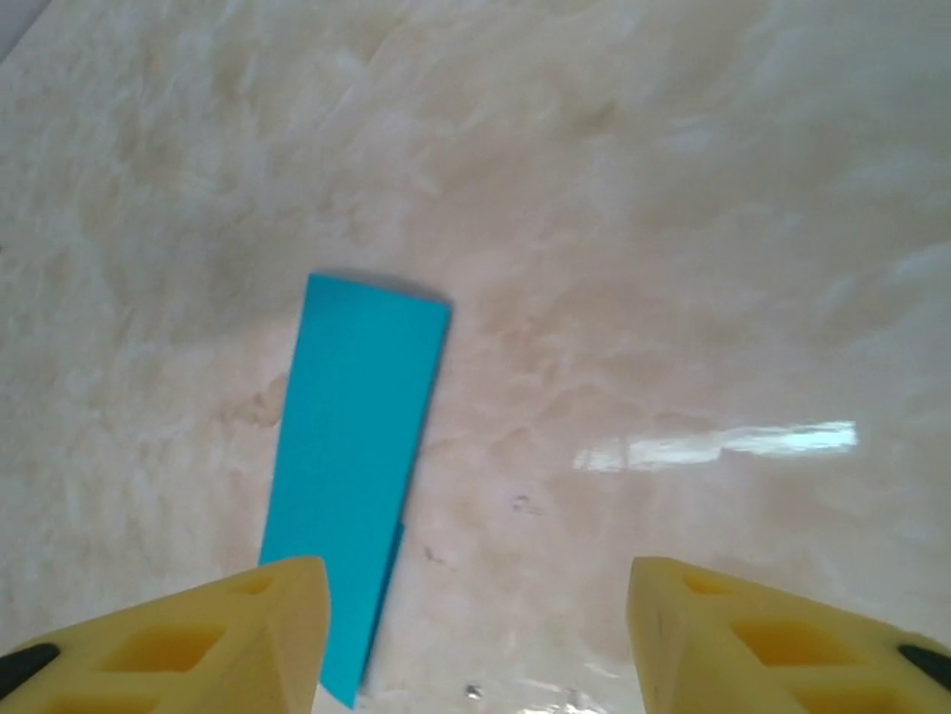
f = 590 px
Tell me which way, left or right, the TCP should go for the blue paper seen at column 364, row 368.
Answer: Left
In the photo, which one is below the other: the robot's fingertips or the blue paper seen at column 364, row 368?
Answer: The robot's fingertips
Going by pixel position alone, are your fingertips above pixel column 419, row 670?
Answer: Yes
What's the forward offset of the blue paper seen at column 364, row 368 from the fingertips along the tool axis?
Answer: 7.2 inches
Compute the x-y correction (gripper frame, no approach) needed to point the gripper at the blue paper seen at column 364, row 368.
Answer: 2.1 inches to the left / 2.0 inches down
